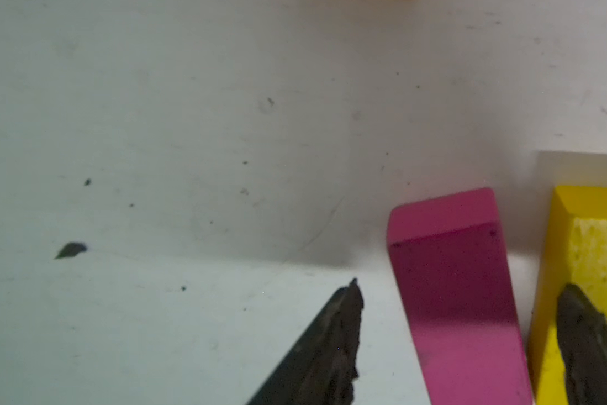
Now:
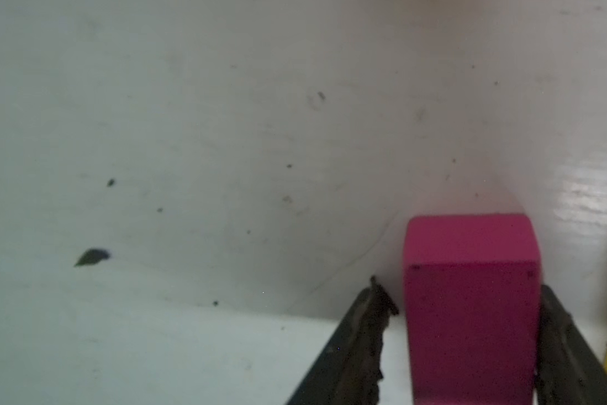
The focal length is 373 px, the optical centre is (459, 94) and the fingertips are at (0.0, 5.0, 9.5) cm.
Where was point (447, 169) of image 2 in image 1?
[382, 161]
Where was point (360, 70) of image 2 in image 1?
[302, 80]
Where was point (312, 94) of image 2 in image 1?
[262, 101]
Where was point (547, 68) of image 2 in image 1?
[460, 73]
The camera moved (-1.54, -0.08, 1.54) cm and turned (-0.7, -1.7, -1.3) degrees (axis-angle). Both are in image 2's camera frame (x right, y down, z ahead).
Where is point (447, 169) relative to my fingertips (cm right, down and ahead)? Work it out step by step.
Match in image 1: (382, 161)
Lens distortion: small
Corrected for the turn = (382, 161) rotated by (0.7, 1.7, 1.3) degrees = (392, 154)
Parallax in x = 392 − 447 = -55 px
Pixels from centre = 392 − 459 = -67 px
Depth = (focal length × move right − pixels from centre × move ahead) / parallax = (373 × (-1.54) − (-67) × 1.54) / (-55) = (-574.42 − (-103.18)) / (-55) = -471.24 / (-55) = 8.6 cm
Right of the camera = (x − centre x) × depth / focal length = (447 − 459) × 8.6 / 373 = -0.3 cm
Down from the camera = (y − centre y) × depth / focal length = (169 − 94) × 8.6 / 373 = 1.7 cm
From the fingertips = (right, down, depth) − fingertips = (-0.3, 1.7, 8.6) − (0.0, 5.0, 9.5) = (-0.3, -3.3, -0.9) cm
Between the fingers? no
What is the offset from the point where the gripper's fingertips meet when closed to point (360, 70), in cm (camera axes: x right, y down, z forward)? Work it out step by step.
Match in image 1: (302, 80)
Lens distortion: small
Corrected for the turn = (302, 80) rotated by (0.7, 1.7, 1.3) degrees = (315, 72)
Parallax in x = 315 − 360 = -45 px
Pixels from centre = 315 − 459 = -144 px
Depth = (focal length × move right − pixels from centre × move ahead) / parallax = (373 × (-1.54) − (-144) × 1.54) / (-45) = (-574.42 − (-221.76)) / (-45) = -352.66 / (-45) = 7.8 cm
Right of the camera = (x − centre x) × depth / focal length = (360 − 459) × 7.8 / 373 = -2.1 cm
Down from the camera = (y − centre y) × depth / focal length = (70 − 94) × 7.8 / 373 = -0.5 cm
From the fingertips = (right, down, depth) − fingertips = (-2.1, -0.5, 7.8) − (0.0, 5.0, 9.5) = (-2.1, -5.5, -1.7) cm
Between the fingers? no
